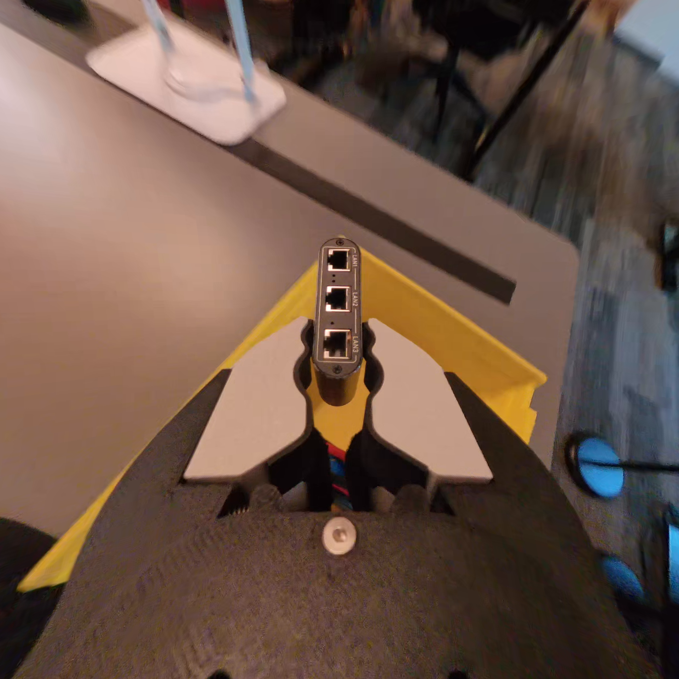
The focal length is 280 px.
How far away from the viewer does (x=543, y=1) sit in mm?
974

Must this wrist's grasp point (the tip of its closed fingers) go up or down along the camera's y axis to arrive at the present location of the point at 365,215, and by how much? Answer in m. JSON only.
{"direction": "up", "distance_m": 0.165}

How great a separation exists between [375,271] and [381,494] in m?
0.20

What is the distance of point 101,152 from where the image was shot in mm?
344

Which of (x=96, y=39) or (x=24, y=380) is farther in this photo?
(x=96, y=39)

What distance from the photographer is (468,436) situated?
7.3 cm

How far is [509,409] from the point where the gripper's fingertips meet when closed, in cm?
19.0

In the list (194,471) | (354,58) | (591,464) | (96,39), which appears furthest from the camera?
(354,58)

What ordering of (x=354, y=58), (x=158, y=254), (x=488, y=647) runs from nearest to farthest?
1. (x=488, y=647)
2. (x=158, y=254)
3. (x=354, y=58)

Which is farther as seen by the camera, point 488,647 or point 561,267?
point 561,267

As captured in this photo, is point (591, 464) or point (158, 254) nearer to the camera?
point (158, 254)

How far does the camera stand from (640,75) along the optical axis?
2641mm

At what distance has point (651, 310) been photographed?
1523 millimetres

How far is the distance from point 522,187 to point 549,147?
552mm

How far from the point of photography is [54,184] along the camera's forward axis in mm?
317

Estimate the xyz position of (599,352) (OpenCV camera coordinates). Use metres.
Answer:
(1.231, 0.059, 1.348)

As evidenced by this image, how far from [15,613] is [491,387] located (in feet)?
1.30

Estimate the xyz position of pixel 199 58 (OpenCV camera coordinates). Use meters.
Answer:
(-0.212, -0.426, 0.431)

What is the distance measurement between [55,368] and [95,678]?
31.4cm

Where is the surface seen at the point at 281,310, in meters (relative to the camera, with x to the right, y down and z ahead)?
(-0.043, -0.022, 0.211)

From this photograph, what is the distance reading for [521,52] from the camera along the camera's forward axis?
2.30 metres

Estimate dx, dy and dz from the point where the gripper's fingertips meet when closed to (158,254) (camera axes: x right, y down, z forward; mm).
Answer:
(-199, -85, 170)

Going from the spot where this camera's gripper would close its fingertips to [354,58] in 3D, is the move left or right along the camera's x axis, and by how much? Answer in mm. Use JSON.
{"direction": "right", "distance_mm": 94}

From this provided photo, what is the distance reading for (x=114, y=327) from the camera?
27.8cm

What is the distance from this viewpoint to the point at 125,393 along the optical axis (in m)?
0.26

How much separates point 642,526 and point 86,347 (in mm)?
1776

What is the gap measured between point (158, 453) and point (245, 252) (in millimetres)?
308
